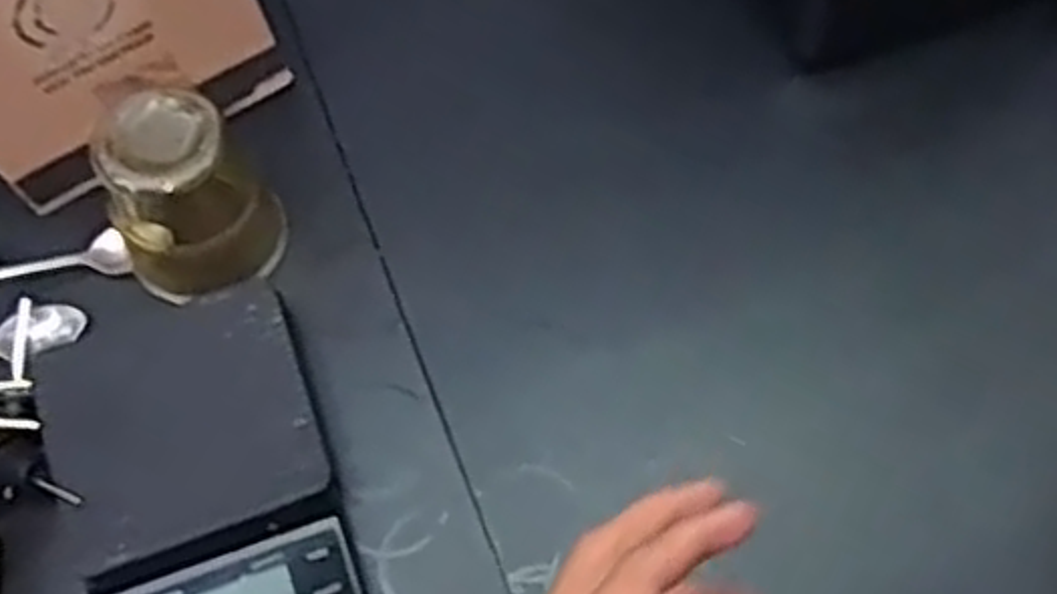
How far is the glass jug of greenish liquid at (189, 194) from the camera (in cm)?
68.8
